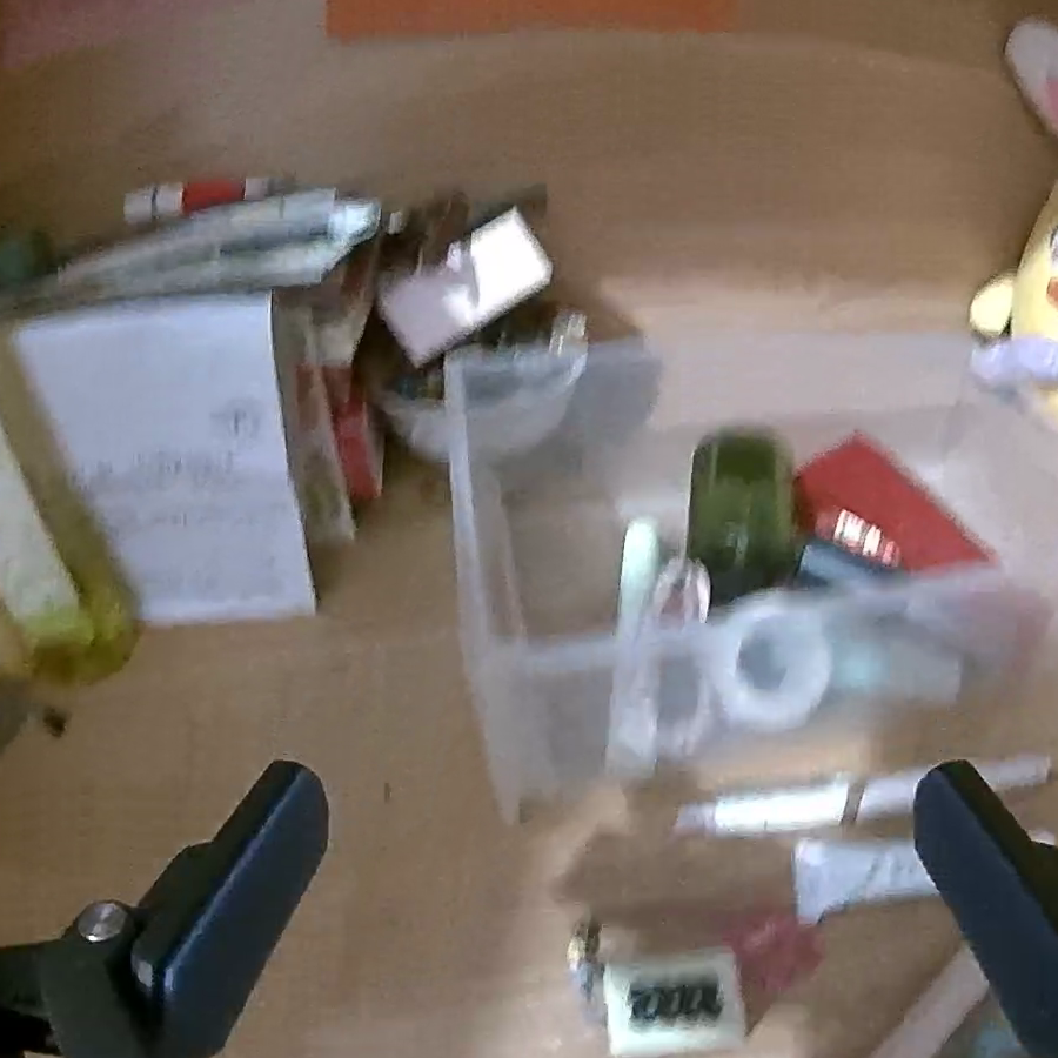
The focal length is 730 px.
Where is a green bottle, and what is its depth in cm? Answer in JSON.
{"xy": [740, 499], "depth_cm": 26.7}
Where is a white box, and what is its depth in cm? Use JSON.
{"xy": [175, 463], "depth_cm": 22.7}
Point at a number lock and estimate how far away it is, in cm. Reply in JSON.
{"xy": [675, 1004], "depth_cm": 15.5}
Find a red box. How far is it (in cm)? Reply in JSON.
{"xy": [892, 510], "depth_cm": 29.6}
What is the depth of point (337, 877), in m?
0.193
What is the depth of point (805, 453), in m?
0.341
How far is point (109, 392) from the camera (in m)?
0.201
